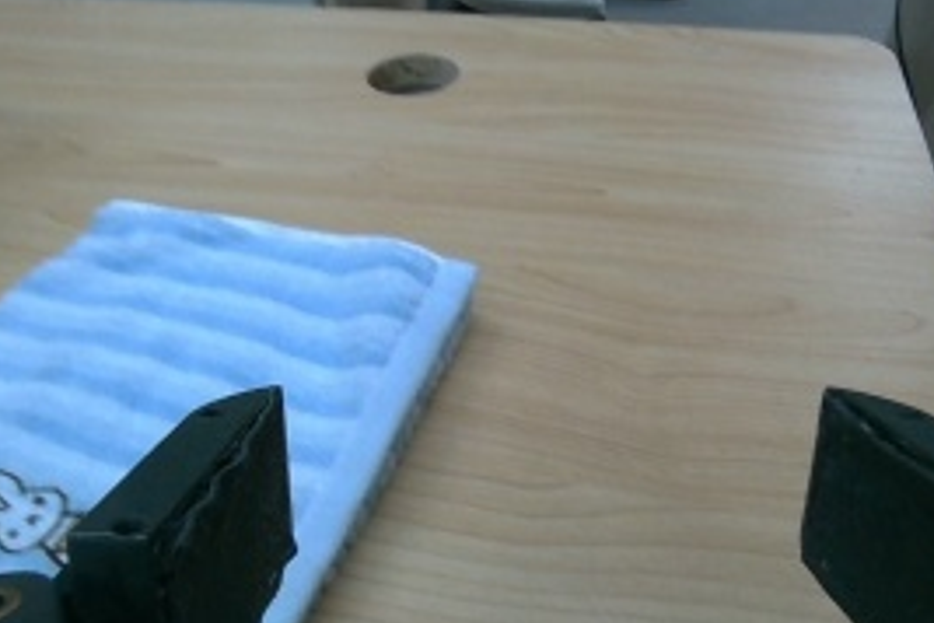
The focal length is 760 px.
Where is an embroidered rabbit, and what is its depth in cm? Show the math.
Position in the image: (33, 519)
Edges: (3, 549), (29, 487)
Apparent size = sqrt((29 - 3)^2 + (549 - 487)^2) = 67 px
True size: about 1.7 cm
Depth = focal length * true size / apparent size = 760 * 1.7 / 67 = 19.3 cm
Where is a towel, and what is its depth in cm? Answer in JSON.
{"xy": [190, 306], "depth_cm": 25.1}
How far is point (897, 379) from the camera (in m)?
0.237
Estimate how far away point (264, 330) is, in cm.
24.2
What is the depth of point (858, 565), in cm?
8.4
